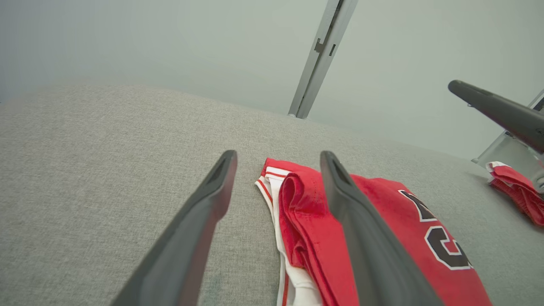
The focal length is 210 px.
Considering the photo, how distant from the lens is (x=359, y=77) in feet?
2.309

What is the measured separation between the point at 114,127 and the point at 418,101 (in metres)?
0.937

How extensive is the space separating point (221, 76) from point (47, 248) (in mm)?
590

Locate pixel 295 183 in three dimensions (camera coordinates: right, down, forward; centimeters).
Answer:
(2.1, 3.5, 19.0)

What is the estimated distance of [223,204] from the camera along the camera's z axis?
0.272ft

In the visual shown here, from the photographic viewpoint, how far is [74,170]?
19.5 cm

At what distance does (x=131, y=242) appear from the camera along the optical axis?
161 millimetres

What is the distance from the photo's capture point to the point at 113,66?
59.8 cm

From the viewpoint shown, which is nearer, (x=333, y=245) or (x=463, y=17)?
(x=333, y=245)

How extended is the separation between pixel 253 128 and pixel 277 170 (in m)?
0.123

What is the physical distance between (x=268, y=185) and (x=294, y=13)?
54.0 centimetres

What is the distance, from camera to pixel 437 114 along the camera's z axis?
82.9cm

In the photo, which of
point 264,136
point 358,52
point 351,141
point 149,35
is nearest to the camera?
point 264,136

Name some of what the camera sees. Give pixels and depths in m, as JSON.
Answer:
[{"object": "garment", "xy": [395, 199], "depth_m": 0.223}]

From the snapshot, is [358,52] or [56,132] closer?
[56,132]

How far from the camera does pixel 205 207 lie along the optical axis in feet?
0.239

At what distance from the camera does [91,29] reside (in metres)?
0.539

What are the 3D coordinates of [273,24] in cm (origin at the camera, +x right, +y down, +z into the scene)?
(0.4, -34.7, 58.3)
